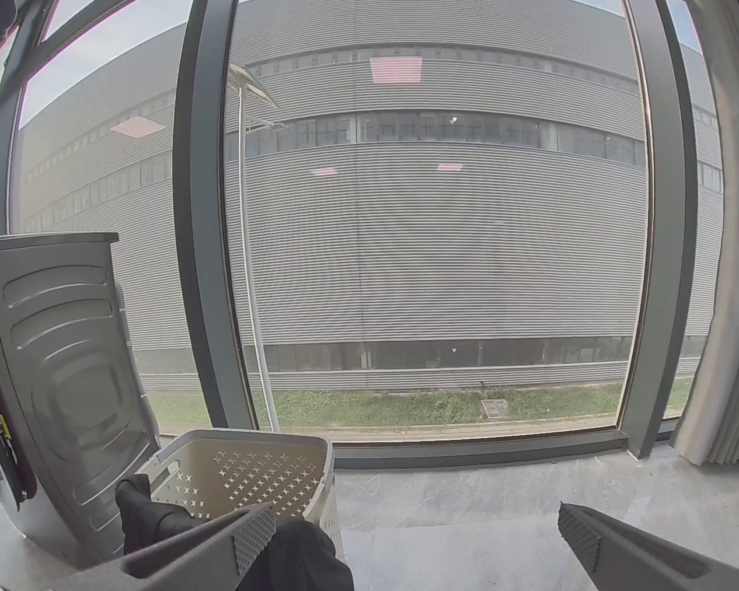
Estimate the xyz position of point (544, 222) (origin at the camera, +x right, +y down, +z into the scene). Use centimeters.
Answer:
(52.7, -24.3, 84.7)

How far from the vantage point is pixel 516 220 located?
2.811 feet

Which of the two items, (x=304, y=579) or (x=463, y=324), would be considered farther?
(x=463, y=324)

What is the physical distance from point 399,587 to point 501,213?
1025mm

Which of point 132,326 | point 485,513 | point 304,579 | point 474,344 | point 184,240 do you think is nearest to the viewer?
point 304,579

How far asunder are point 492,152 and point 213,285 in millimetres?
912

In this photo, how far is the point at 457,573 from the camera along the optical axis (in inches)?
19.10

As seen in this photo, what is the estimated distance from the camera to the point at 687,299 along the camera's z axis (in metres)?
0.651

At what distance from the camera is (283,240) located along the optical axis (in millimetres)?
936

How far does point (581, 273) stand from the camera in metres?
0.852

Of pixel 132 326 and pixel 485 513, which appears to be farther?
pixel 132 326

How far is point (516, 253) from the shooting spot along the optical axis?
86.9 cm

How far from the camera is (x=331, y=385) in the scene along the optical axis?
0.984 metres

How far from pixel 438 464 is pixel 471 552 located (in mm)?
358

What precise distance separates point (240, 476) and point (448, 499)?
58.3 centimetres

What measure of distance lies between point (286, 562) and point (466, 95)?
3.778 feet

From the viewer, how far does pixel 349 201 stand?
2.953 feet

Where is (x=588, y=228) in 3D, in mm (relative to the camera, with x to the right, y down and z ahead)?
(686, -242, 831)

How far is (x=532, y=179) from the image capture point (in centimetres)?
83.5

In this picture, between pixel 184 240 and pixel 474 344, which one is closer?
pixel 184 240

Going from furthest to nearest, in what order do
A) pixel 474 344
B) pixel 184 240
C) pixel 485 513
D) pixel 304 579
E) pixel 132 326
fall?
1. pixel 132 326
2. pixel 474 344
3. pixel 184 240
4. pixel 485 513
5. pixel 304 579

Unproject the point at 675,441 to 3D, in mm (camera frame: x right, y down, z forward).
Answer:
(1113, 483, 686)

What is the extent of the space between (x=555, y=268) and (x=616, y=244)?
25.2 centimetres
